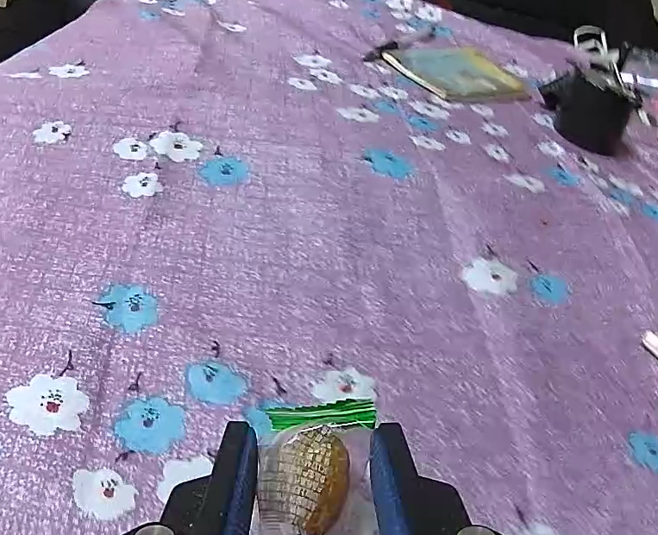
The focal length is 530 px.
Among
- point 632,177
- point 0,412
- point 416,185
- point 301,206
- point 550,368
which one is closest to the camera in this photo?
point 0,412

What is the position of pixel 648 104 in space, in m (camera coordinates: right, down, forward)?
(0.338, -0.176, 0.469)

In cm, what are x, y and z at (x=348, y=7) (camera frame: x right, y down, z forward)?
(2.3, -27.5, 51.2)

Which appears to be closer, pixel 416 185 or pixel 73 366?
pixel 73 366

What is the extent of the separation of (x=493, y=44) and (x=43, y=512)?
54.3 cm

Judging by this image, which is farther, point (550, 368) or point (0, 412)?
point (550, 368)

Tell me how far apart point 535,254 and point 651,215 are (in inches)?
5.10

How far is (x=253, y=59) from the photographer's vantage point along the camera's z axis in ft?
1.20

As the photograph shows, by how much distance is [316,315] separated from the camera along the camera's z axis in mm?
195

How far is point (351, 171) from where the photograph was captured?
267 mm

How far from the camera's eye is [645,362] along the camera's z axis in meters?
0.21

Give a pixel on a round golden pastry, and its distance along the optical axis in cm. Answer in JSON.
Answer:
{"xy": [306, 494], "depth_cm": 11.7}

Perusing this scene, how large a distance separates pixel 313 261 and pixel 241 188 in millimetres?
56

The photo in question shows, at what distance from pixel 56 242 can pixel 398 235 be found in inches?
5.86

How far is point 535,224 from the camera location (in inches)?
10.59

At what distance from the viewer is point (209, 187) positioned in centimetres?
23.9

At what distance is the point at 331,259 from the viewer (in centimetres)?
21.9

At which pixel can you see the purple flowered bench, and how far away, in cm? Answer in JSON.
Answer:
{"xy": [231, 239], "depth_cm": 21.6}

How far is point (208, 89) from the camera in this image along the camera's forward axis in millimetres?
311
